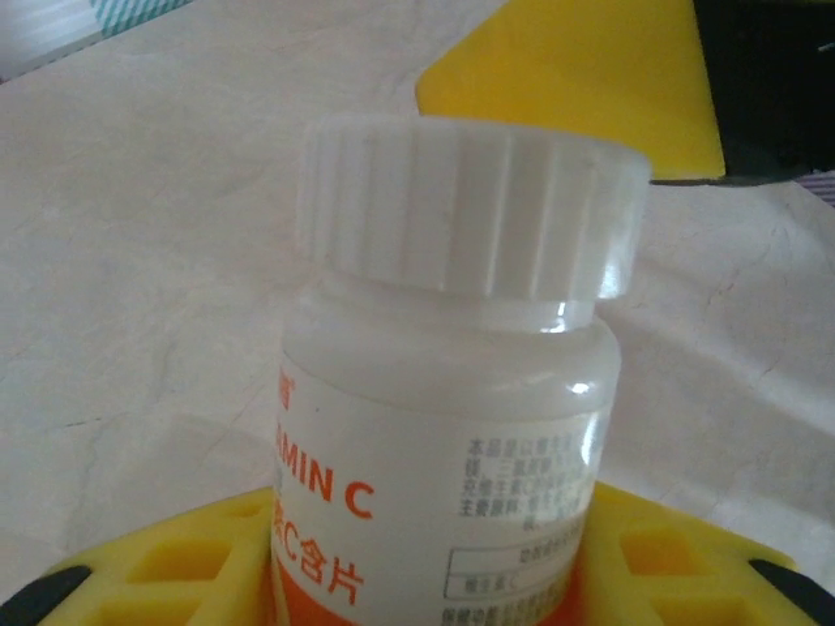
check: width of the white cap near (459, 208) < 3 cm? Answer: Yes
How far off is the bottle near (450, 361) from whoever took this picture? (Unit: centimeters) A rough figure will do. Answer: 5 cm
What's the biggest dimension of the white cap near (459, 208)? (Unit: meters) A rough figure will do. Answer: 0.04 m
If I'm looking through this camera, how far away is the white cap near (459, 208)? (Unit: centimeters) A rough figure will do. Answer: 5 cm
